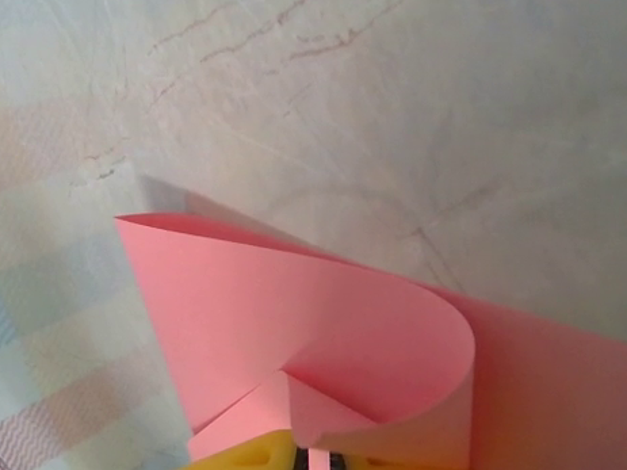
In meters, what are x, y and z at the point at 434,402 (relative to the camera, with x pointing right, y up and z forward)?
(0.016, -0.022, 0.069)

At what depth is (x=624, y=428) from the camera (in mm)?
53

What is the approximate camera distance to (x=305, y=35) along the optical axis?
6.5 cm

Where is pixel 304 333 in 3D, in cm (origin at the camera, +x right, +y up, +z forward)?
(-0.1, -1.5, 8.3)

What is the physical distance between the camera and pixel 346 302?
0.074 m

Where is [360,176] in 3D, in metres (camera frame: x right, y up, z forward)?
(0.006, 0.007, 0.067)

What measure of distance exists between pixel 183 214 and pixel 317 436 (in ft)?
0.155

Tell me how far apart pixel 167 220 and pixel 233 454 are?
0.152ft

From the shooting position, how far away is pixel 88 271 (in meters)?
0.149

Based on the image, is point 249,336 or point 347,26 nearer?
point 347,26

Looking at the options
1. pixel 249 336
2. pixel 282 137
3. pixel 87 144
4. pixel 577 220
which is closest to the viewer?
pixel 577 220

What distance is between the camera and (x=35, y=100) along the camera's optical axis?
0.130 metres

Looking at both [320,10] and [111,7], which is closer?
[320,10]

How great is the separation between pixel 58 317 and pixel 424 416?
160 mm

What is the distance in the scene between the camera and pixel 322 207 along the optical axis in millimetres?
73

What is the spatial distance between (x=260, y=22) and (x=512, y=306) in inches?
1.84

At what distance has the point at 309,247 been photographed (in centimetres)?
7.8

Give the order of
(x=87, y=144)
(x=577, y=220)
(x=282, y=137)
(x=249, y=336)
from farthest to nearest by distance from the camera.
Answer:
(x=87, y=144) → (x=249, y=336) → (x=282, y=137) → (x=577, y=220)

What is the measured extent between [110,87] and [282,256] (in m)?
0.051

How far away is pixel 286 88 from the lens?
0.230 ft

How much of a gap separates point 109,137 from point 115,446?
0.143 metres

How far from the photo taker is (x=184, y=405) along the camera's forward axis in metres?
0.123

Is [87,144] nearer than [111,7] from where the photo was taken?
No
